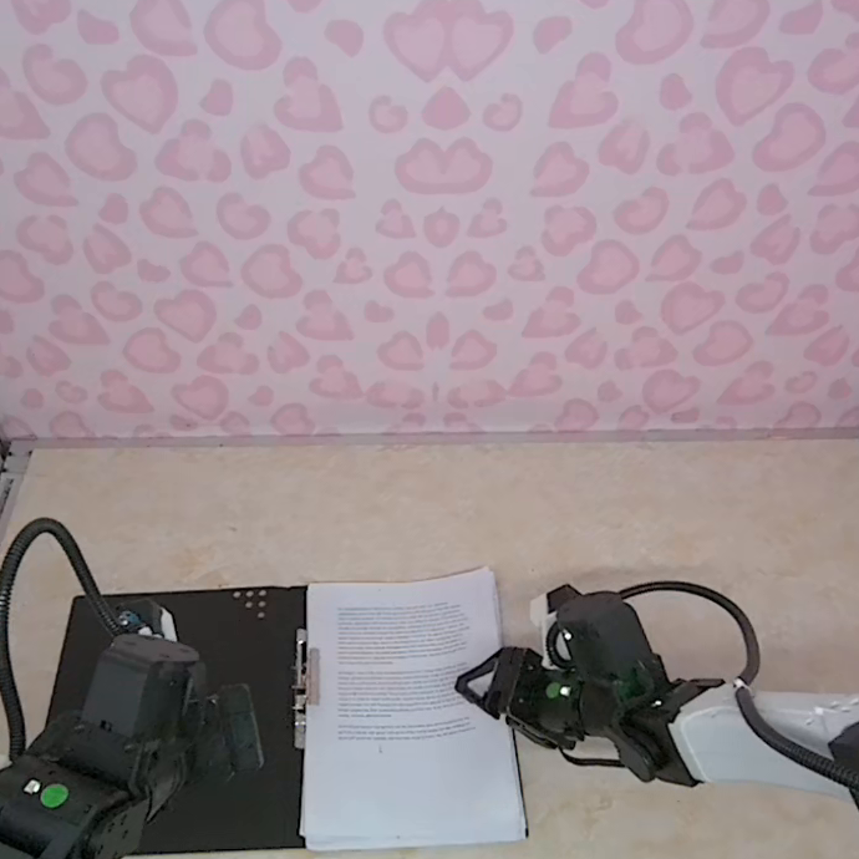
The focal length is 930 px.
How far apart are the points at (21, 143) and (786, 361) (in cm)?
92.4
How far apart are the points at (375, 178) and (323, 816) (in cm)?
65.7
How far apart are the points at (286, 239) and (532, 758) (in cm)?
62.4
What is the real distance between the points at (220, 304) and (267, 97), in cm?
26.1
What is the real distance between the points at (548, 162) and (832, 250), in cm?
35.1
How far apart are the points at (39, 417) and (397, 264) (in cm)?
52.9
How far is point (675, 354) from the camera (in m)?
1.173
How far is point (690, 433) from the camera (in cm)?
126.0
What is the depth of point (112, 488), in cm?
120.2
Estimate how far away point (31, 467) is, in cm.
122.1
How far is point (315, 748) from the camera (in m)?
0.944
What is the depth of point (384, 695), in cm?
98.4
